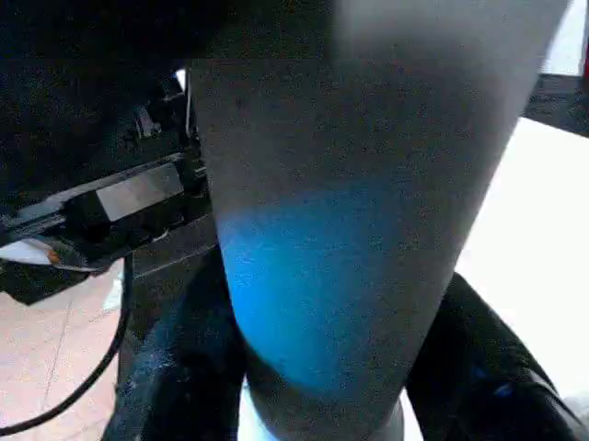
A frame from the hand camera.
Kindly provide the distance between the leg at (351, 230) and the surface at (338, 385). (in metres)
0.037 metres.
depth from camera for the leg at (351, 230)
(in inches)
1.9 inches.
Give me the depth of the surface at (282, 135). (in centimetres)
4.2 centimetres.
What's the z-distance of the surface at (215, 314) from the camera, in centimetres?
7.3 centimetres.
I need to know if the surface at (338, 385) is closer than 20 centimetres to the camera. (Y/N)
Y.
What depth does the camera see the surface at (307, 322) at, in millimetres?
59 millimetres.
